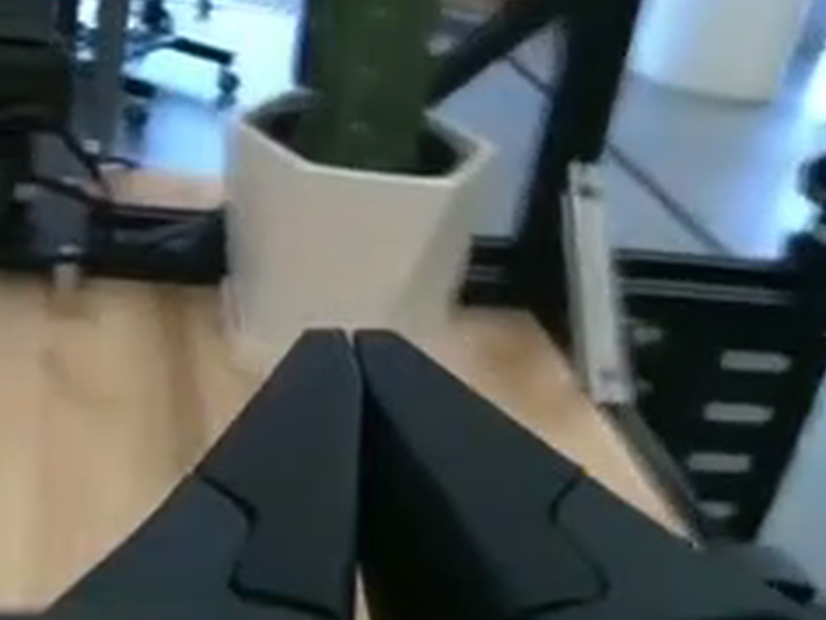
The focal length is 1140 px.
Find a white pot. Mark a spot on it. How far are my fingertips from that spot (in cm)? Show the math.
Where the fingertips would meet: at (357, 392), depth ≈ 11.0 cm
White pot: at (351, 239), depth ≈ 59.7 cm
Ahead = object depth − fingertip depth = 59.7 − 11.0 = 48.7 cm
Right of the fingertips ≈ 4.2 cm
Down from the fingertips ≈ 0.5 cm
Total distance = √(ahead² + right² + down²) = √(48.7² + 4.2² + 0.5²) = 48.9 cm
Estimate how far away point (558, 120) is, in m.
0.74
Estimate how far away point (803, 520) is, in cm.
213.6
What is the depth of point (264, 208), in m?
0.62
